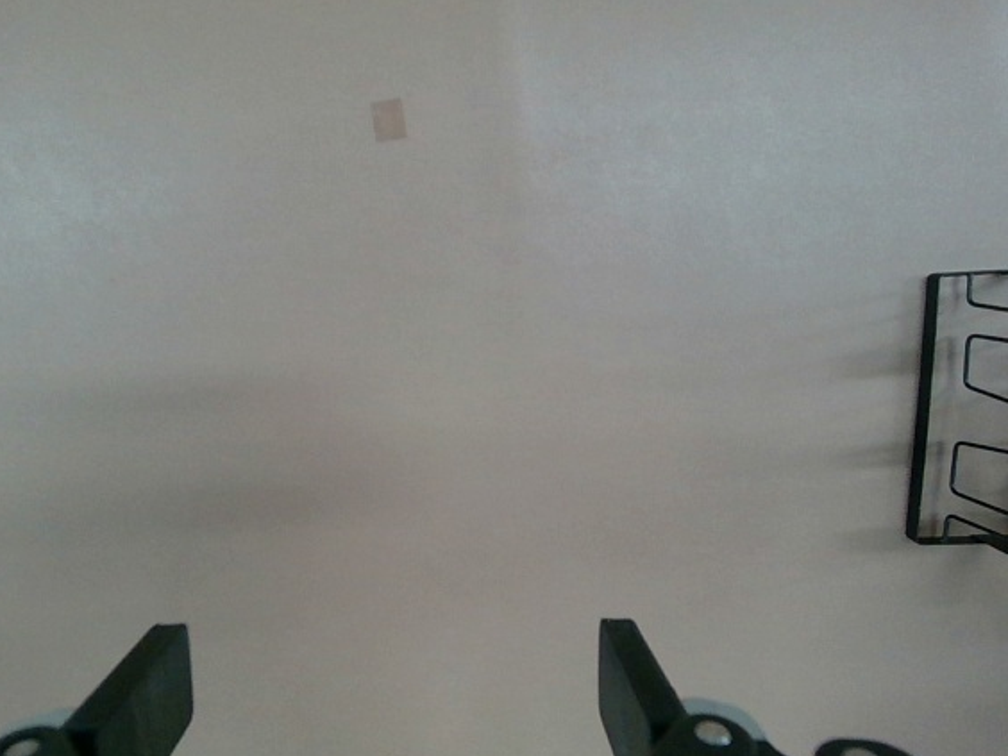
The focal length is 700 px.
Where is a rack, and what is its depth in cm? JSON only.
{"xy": [962, 401], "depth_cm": 56.5}
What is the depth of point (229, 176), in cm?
53.7
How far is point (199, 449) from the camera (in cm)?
57.4
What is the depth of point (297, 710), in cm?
61.3
